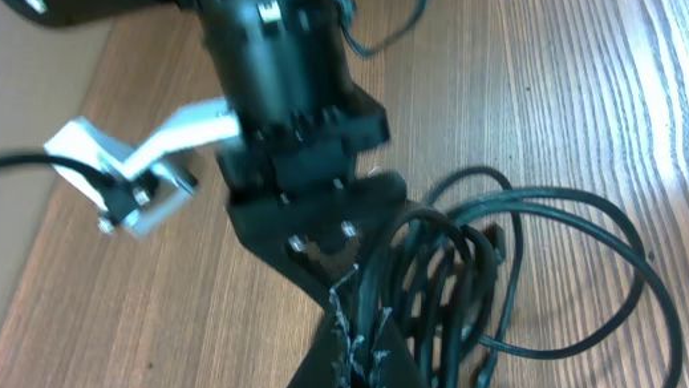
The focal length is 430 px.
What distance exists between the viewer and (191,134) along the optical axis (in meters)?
0.18

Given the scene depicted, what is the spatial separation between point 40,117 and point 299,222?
1.567ft

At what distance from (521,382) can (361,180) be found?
0.22m

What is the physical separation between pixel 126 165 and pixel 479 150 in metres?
0.28

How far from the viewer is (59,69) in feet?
1.71

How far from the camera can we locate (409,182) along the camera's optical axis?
1.238 feet

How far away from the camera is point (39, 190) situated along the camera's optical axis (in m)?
0.49

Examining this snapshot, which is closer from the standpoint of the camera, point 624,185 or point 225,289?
point 624,185

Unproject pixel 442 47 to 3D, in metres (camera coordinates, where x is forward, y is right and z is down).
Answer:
(0.427, 0.099, -0.148)

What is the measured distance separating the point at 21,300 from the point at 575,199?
1.727 feet

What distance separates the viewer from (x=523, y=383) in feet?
0.96

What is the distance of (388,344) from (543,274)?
28.0 centimetres

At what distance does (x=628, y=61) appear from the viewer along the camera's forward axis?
36.5cm

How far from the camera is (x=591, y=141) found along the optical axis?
1.136 ft

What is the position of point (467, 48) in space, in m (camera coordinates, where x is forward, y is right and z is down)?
(0.418, 0.122, -0.144)

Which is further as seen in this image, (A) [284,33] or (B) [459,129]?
(B) [459,129]

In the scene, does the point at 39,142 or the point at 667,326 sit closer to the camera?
the point at 667,326

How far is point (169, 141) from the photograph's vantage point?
179 millimetres

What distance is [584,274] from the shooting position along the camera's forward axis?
30.8 cm

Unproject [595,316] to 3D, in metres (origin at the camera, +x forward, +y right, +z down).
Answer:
(0.296, 0.177, 0.087)

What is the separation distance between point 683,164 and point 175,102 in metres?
0.50

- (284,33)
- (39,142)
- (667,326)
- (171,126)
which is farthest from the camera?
(39,142)

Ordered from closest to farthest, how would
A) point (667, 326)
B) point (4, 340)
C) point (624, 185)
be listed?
point (667, 326) → point (624, 185) → point (4, 340)
